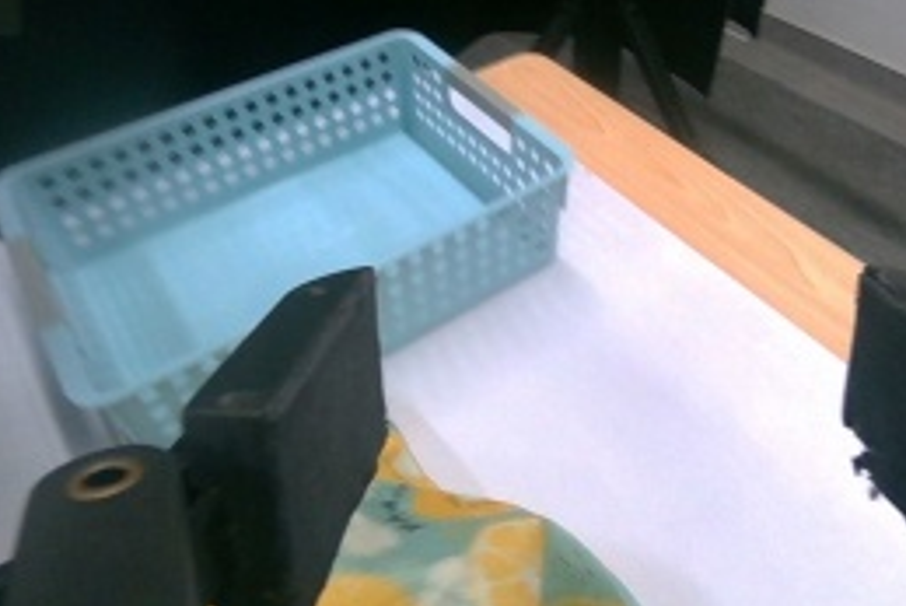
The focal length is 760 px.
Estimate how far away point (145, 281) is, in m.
0.502
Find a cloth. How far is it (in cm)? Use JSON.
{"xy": [473, 593], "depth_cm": 25.2}
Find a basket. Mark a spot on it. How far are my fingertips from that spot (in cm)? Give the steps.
Where the fingertips would meet: pixel (607, 320), depth ≈ 11.2 cm
Basket: pixel (473, 232), depth ≈ 43.5 cm
Forward = object depth − fingertip depth = 43.5 − 11.2 = 32.3 cm
Right of the fingertips ≈ -5.1 cm
Down from the fingertips ≈ -3.1 cm
Straight-line distance = √(forward² + right² + down²) = √(32.3² + (-5.1)² + (-3.1)²) = 32.8 cm
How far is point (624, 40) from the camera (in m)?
1.595
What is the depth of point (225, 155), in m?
0.539
